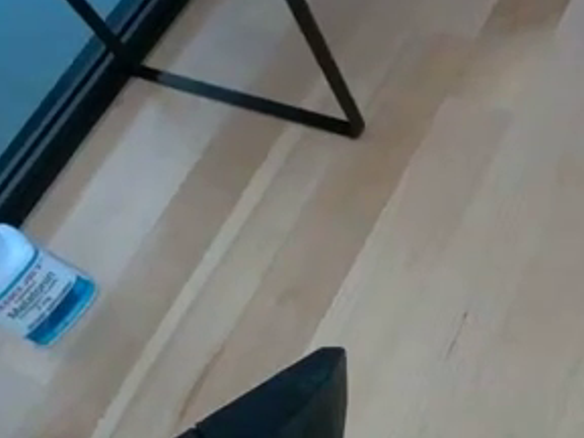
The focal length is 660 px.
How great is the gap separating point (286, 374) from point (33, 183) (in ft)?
1.450

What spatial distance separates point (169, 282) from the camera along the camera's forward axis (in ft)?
1.396

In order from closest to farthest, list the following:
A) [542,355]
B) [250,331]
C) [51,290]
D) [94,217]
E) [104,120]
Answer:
[542,355] < [250,331] < [51,290] < [94,217] < [104,120]

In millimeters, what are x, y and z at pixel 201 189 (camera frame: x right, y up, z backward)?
(-56, 18, -453)

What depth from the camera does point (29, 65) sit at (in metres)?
2.145

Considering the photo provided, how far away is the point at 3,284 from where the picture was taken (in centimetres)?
39.3

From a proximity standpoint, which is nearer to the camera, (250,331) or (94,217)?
(250,331)

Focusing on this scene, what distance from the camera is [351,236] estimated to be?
39.0 cm

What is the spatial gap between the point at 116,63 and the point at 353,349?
29.8 centimetres

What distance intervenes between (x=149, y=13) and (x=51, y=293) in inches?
9.17

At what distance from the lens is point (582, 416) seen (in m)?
0.287

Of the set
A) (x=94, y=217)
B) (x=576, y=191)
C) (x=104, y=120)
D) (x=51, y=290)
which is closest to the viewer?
(x=576, y=191)

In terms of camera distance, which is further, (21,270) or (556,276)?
(21,270)

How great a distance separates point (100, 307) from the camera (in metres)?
0.436

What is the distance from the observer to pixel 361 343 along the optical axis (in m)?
0.353

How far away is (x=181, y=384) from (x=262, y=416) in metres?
0.318

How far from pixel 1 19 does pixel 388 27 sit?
7.028 ft

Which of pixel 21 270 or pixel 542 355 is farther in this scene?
pixel 21 270

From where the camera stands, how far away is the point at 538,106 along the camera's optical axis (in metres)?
0.385

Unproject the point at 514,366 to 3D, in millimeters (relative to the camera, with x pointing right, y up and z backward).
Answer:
(111, -74, -313)

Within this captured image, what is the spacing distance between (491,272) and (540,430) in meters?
0.090

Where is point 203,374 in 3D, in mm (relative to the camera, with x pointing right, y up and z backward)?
(-48, -88, -383)

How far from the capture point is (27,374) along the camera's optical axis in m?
0.432
